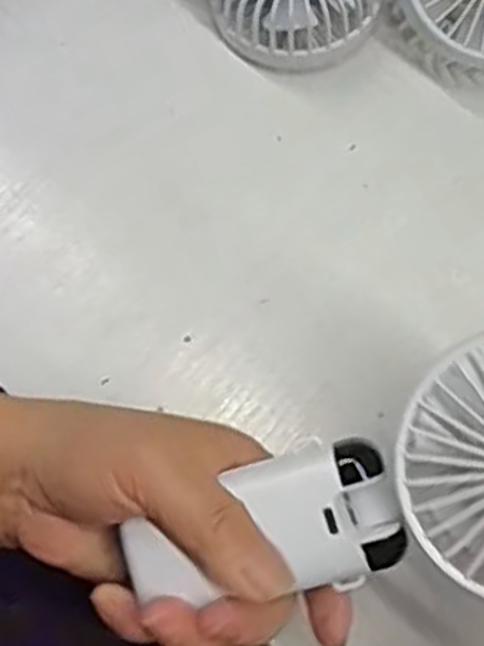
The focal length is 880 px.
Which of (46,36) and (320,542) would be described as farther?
(46,36)

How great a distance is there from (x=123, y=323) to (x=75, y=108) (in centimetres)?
11.6

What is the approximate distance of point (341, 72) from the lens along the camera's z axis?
1.465ft

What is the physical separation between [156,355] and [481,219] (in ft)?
0.554

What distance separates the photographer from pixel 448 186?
1.415ft

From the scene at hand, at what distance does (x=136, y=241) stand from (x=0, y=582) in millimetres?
183

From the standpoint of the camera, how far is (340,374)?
404mm

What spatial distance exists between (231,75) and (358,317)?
0.464 feet

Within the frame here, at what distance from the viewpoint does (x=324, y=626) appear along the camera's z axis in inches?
12.17

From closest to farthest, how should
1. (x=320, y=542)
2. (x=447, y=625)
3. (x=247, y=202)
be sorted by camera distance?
(x=320, y=542) → (x=447, y=625) → (x=247, y=202)

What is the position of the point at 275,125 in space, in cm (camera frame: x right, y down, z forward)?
(1.7, -10.0, 43.7)

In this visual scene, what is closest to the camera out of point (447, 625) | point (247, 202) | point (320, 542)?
point (320, 542)

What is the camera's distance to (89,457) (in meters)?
0.306

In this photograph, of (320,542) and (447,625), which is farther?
(447,625)

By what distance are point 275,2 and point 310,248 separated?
11.9cm

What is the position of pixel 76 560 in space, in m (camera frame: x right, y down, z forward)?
(-0.061, 0.086, 0.334)

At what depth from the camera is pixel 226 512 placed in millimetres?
288

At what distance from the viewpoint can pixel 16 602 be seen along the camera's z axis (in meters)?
0.457

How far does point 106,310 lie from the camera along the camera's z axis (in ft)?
1.366

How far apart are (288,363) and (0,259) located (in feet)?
0.480

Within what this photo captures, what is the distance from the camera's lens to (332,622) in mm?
309

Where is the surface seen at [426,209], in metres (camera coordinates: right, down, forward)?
(0.089, -0.055, 0.426)

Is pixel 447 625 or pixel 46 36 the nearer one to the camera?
pixel 447 625
